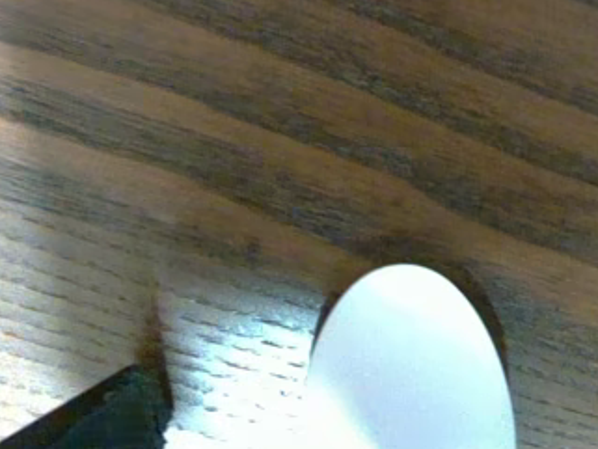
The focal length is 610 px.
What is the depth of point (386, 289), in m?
0.089
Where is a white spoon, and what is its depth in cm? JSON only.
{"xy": [408, 444], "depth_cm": 9.7}
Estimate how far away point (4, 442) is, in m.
0.068
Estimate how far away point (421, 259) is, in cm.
9.0
